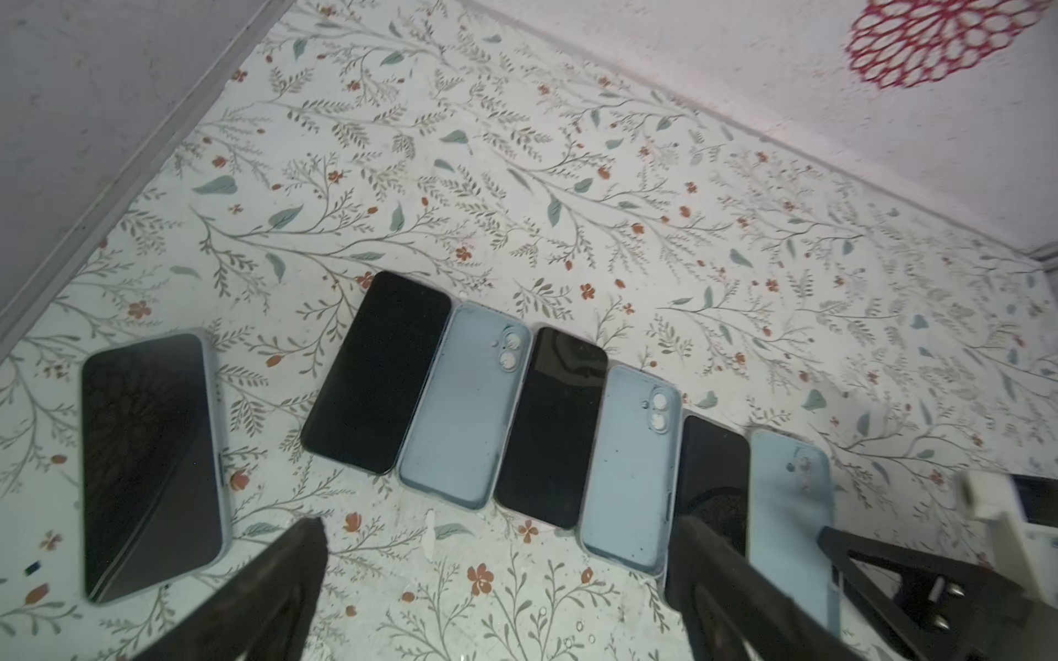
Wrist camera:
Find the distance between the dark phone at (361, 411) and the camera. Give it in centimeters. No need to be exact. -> 28 cm
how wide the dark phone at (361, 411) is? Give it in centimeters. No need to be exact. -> 7 cm
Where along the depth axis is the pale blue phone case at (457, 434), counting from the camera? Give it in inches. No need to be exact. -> 12 in
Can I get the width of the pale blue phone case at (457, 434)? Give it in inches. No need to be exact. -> 3 in
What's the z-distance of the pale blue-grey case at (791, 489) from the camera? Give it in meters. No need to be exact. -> 0.34 m
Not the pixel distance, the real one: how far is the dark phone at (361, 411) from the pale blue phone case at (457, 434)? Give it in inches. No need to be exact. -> 3 in
